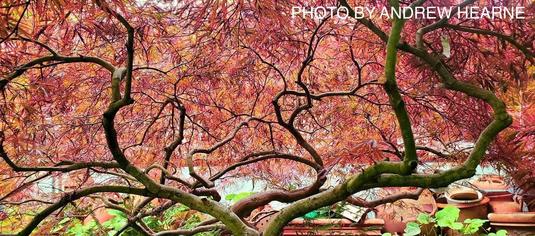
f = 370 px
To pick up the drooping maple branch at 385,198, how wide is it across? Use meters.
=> Approximately 0.030 m.
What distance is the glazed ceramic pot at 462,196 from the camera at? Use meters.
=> Close to 2.270 m.
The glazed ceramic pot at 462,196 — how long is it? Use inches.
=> I make the glazed ceramic pot at 462,196 about 9.0 in.
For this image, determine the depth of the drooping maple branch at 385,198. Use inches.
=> It's 66.2 in away.
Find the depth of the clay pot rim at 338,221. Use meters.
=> Depth: 1.969 m.
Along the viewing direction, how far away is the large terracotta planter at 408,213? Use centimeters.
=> That's 222.4 cm.
